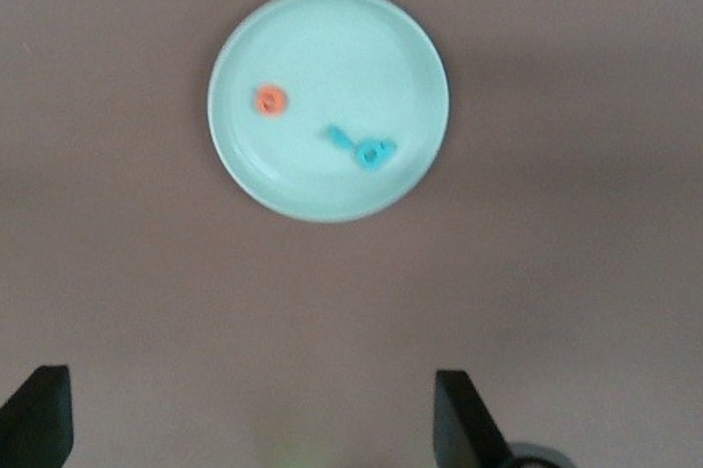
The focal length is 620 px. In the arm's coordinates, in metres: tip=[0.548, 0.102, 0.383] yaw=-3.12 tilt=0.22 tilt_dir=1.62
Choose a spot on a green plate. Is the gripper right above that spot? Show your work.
Green plate: pixel (357, 69)
Going straight down, the gripper lands at: (278, 82)
Offset right in the picture ≈ 0.066 m
Offset up in the picture ≈ 0.012 m
Picture right, in the arm's axes = (cos(yaw), sin(yaw)) = (cos(-3.12), sin(-3.12)) = (-1.000, -0.022)
Picture up, in the arm's axes = (-sin(yaw), cos(yaw)) = (0.022, -1.000)
Move = offset right × picture right + offset up × picture up = 0.066 × (-1.000, -0.022) + 0.012 × (0.022, -1.000) = (-0.066, -0.013) m
Target = tip + move = (0.548, 0.102) + (-0.066, -0.013) = (0.482, 0.089) m
Distance to move = √((-0.066)² + (-0.013)²) = 0.067 m
Lined up (within 0.02 m)? 0.067 ≥ 0.02, so no
